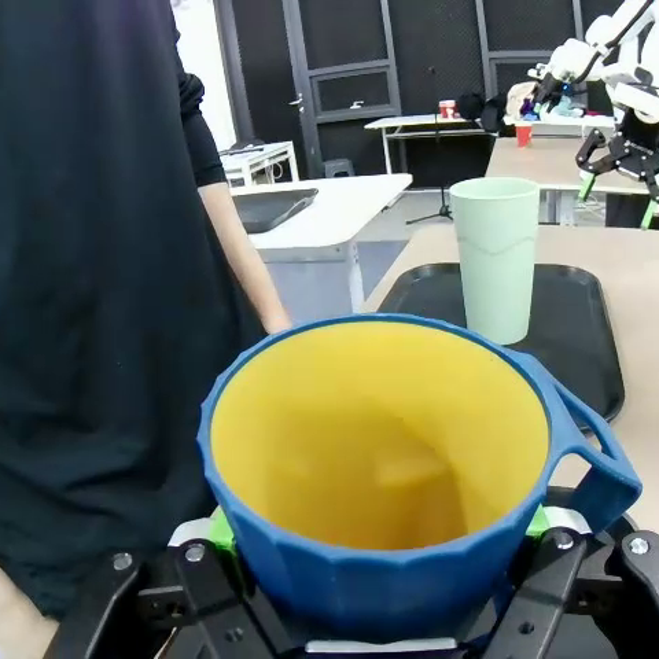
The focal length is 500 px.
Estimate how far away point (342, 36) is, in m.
4.213
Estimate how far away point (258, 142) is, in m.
4.811
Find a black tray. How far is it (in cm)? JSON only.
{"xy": [570, 337], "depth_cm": 50.1}
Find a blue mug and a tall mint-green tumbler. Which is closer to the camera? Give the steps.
Blue mug: pixel (385, 449), depth: about 14.7 cm
Tall mint-green tumbler: pixel (494, 209), depth: about 42.8 cm
Comparison: 14.7 < 42.8
Closer to the camera: blue mug
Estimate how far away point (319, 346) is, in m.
0.130
